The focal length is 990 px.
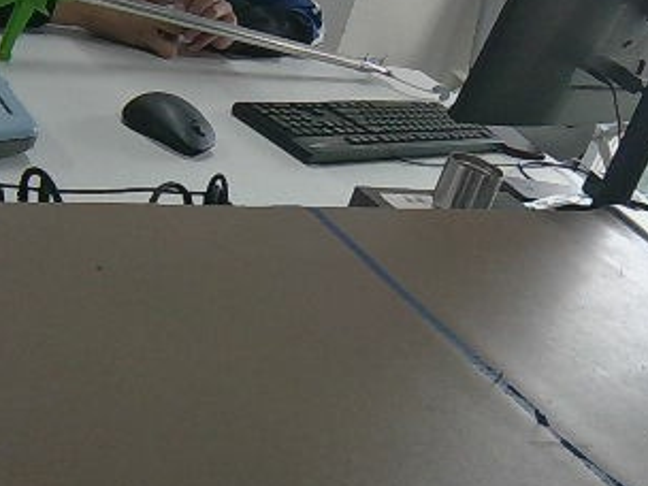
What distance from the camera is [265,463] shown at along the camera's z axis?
47.5 cm

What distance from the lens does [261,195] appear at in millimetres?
1030

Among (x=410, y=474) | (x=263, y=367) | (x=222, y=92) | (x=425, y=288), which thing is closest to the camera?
(x=410, y=474)

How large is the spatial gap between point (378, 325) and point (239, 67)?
2.762ft

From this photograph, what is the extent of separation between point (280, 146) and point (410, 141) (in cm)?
20.5

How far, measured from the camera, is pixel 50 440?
1.440 feet

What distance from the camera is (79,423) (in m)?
0.456

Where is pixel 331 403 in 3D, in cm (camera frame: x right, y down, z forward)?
(0.4, 8.8, 54.0)

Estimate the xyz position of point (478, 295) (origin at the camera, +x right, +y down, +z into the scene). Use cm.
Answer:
(11.6, 3.9, 74.0)

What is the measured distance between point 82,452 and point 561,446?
0.289 metres

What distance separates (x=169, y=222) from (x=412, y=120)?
2.554 feet

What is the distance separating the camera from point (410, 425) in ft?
1.792

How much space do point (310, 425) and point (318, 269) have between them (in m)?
0.187

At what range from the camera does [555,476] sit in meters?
0.548

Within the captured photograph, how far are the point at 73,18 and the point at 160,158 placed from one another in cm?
36.5

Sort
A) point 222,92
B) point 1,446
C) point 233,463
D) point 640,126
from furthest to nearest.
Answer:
1. point 222,92
2. point 640,126
3. point 233,463
4. point 1,446

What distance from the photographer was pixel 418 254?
30.25 inches

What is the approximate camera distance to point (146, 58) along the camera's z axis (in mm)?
1298

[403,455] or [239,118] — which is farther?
[239,118]

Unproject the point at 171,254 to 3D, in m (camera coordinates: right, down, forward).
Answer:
(-0.096, 0.008, 0.631)

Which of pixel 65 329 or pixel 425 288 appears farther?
pixel 425 288

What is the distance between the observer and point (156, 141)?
1059mm

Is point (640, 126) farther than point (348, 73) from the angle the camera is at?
No
